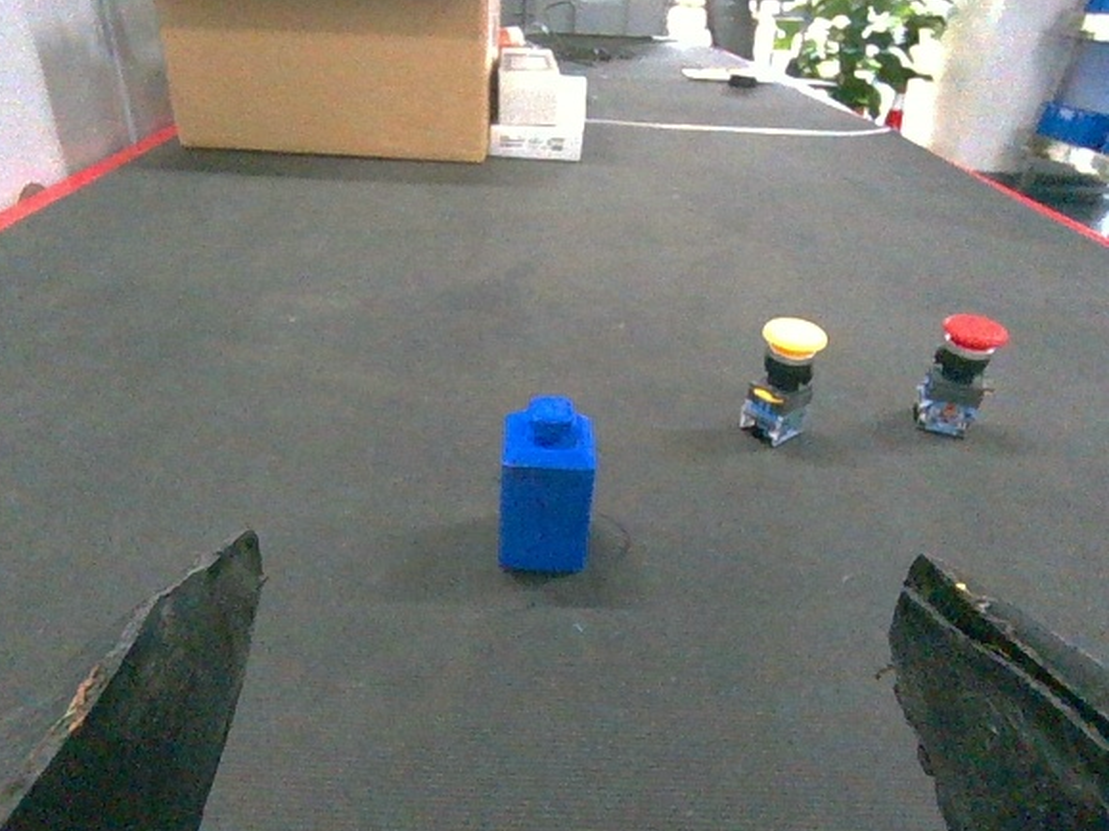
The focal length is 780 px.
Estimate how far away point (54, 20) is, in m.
0.999
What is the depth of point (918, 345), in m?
0.678
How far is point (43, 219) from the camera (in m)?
0.881
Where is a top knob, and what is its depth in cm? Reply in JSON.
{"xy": [548, 412], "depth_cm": 38.5}
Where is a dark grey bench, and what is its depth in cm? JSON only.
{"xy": [267, 353], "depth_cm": 62.6}
